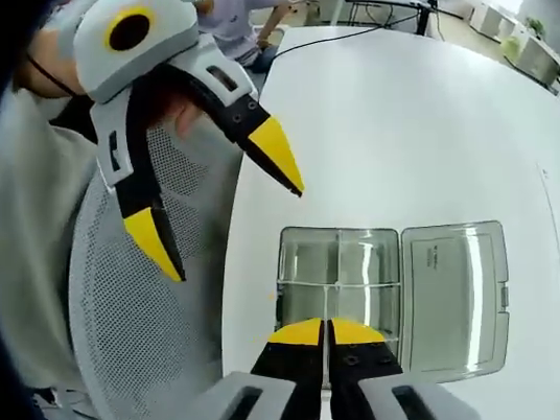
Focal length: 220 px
1. Estimate the camera's range to pixel x=298, y=158. Tell me briefly.
Along the camera's viewing axis, pixel x=298, y=158 is 301 millimetres out.
2. Can you tell if pixel x=274, y=289 is more than 160 millimetres away from the camera?
Yes
3. which is deeper pixel x=202, y=320 or pixel x=421, y=60
Tell me briefly.
For pixel x=202, y=320 versus pixel x=421, y=60, the deeper object is pixel x=421, y=60.
4. distance from pixel x=421, y=60 to pixel x=274, y=289? Tell me briefly.
Going straight from pixel x=421, y=60 to pixel x=274, y=289 covers 580 millimetres.
5. Work out how far pixel x=205, y=130 is from the camera's viewpoint. Answer in a sentence.
From the viewpoint of this photo, pixel x=205, y=130 is 279 millimetres away.
6. Tell me the distance between the camera and pixel x=332, y=171. Tell me briefly.
The camera sees pixel x=332, y=171 at a depth of 282 millimetres.
